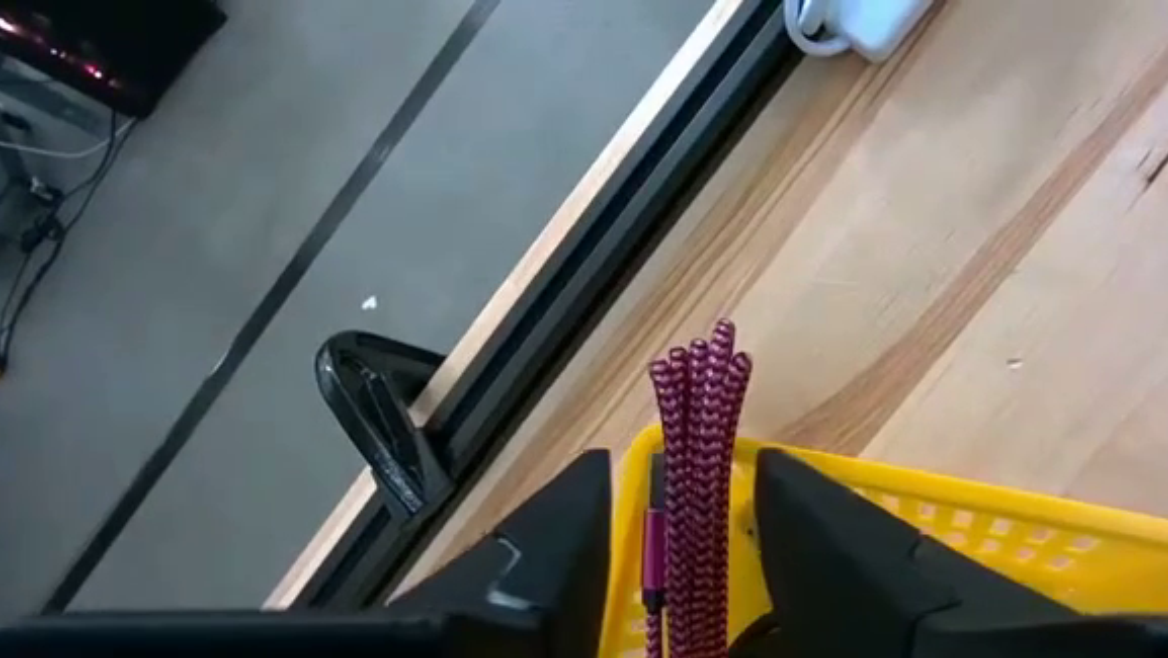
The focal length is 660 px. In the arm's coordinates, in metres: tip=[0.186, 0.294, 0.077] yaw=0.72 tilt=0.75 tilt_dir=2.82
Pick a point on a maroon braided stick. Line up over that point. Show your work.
Maroon braided stick: pixel (707, 456)
Where the gripper would land: (707, 488)
Error right in the picture ~ 0.001 m
Error up in the picture ~ 0.006 m
Picture right, in the arm's axes = (cos(yaw), sin(yaw)) = (cos(0.72), sin(0.72)) = (0.752, 0.659)
Picture up, in the arm's axes = (-sin(yaw), cos(yaw)) = (-0.659, 0.752)
Move = error right * picture right + error up * picture up = 0.001 * (0.752, 0.659) + 0.006 * (-0.659, 0.752) = (-0.003, 0.005) m
Target = tip + move = (0.186, 0.294) + (-0.003, 0.005) = (0.183, 0.299) m
Distance to move = sqrt((-0.003)**2 + 0.005**2) = 0.006 m
Lined up before moving (within 0.02 m)? 0.006 < 0.02, so yes
